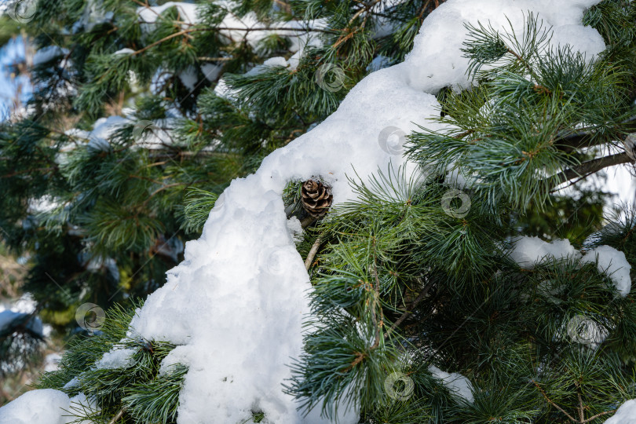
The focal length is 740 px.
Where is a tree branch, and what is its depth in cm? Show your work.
Position in the image: (589, 168)
Edge pixels: (550, 180), (628, 155)
Span in pixels = √((628 − 550)² + (180 − 155)²) = 82 px
Real span ≈ 14.5 cm
Distance from the camera = focal length × real span ÷ span in pixels = 740 × 14.5 ÷ 82 = 130.9 cm
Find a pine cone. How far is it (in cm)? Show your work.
Position in the image: (316, 198)
Edge pixels: (310, 180), (321, 216)
Span in pixels = √((321 − 310)² + (216 − 180)²) = 38 px
Real span ≈ 5.7 cm
Distance from the camera = focal length × real span ÷ span in pixels = 740 × 5.7 ÷ 38 = 111.0 cm
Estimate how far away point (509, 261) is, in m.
1.265
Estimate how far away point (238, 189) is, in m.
1.145
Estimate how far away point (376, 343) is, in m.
0.912
